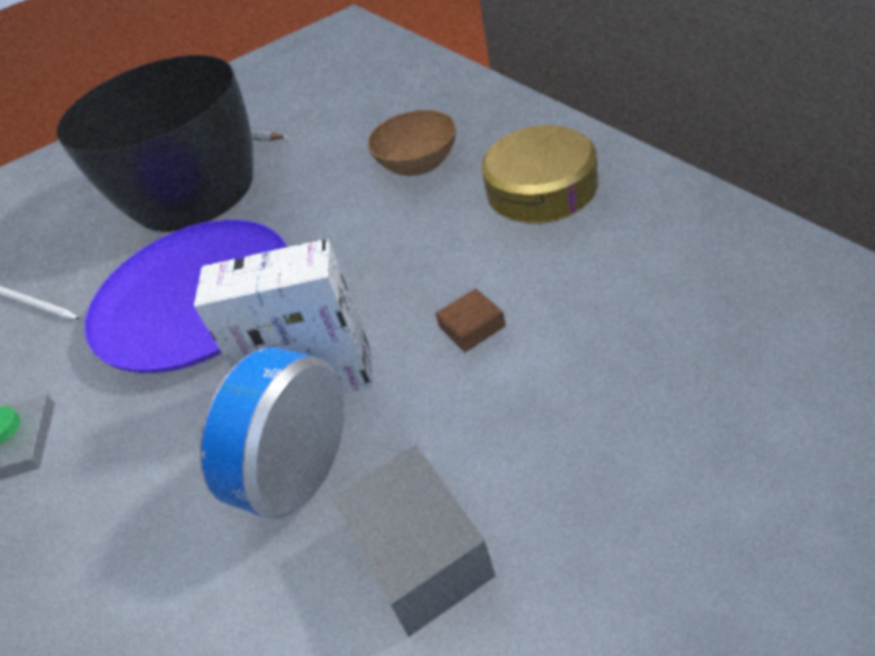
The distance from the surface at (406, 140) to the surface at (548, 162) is 16 centimetres.
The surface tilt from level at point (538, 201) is 89°.
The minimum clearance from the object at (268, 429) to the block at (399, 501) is 3 centimetres.
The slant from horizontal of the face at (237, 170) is 74°.
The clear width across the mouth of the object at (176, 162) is 15 centimetres.
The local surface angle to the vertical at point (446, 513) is 90°.
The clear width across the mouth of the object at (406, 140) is 7 centimetres.
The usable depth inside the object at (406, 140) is 2 centimetres.
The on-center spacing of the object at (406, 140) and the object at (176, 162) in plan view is 21 centimetres.
